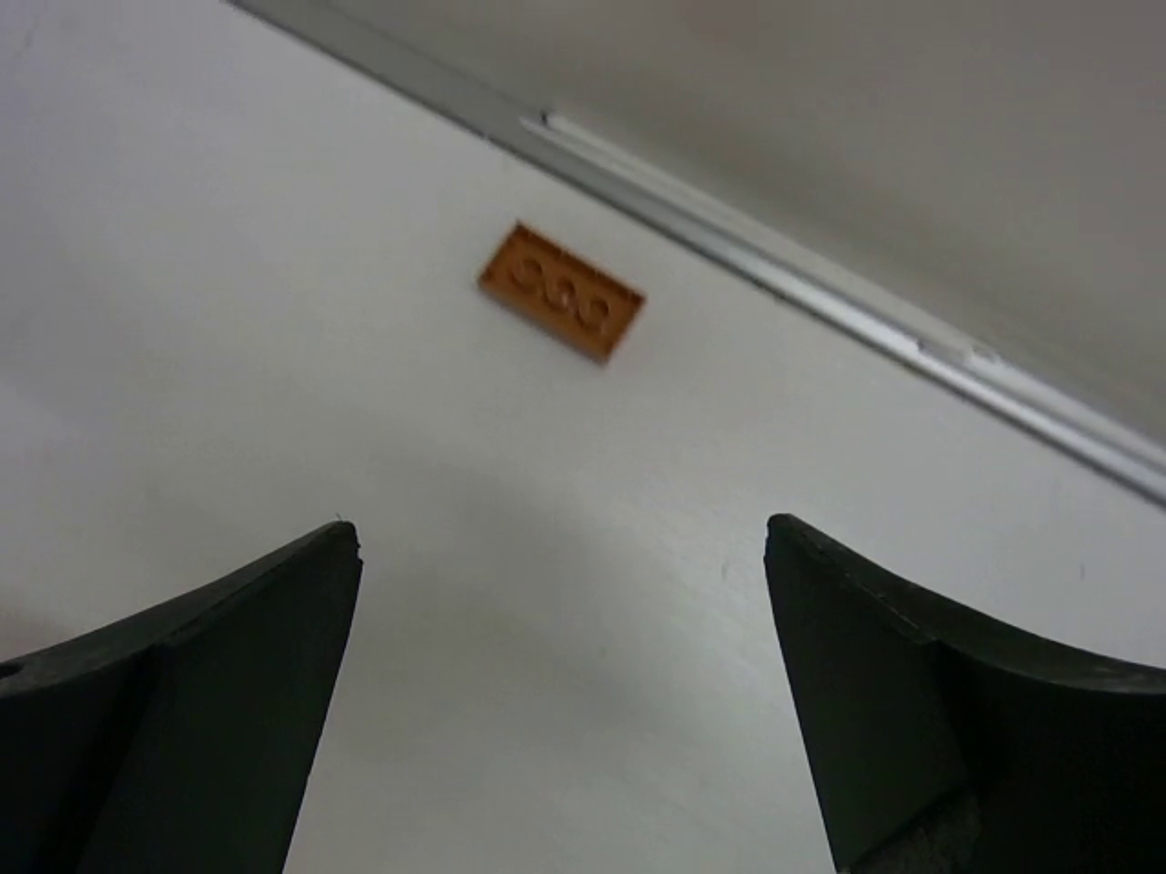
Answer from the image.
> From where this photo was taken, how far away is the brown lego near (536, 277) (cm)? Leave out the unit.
31
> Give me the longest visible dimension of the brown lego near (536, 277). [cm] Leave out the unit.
6
